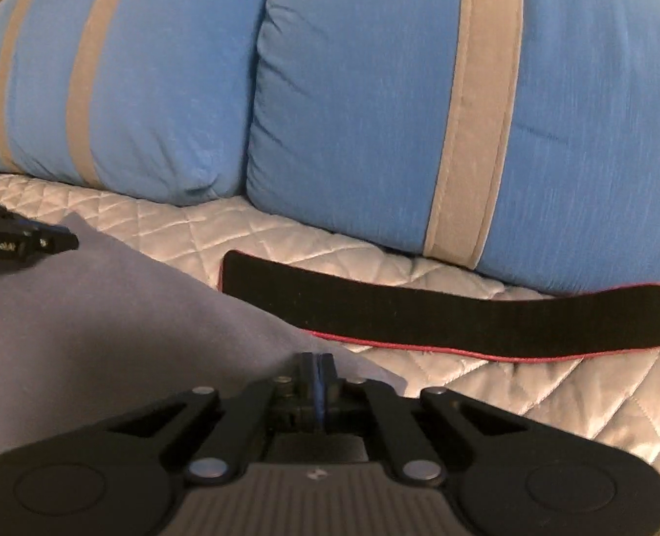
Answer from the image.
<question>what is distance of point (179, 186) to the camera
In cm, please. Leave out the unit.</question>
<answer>30.6</answer>
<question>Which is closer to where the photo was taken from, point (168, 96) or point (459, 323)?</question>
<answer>point (459, 323)</answer>
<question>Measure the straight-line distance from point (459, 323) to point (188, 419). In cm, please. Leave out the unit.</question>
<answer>18.1</answer>
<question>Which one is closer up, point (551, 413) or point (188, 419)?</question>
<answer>point (188, 419)</answer>
